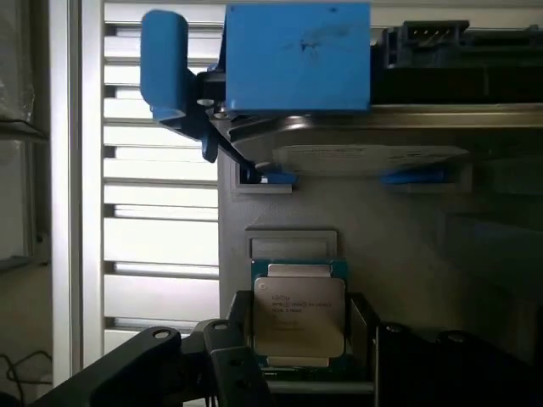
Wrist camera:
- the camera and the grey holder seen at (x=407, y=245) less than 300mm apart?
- yes
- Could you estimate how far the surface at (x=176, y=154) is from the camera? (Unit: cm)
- 22cm
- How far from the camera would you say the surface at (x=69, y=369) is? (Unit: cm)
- 23cm
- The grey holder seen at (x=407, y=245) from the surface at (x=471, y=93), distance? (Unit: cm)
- 16cm
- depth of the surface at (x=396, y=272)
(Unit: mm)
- 213mm
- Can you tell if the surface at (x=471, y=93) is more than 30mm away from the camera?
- yes
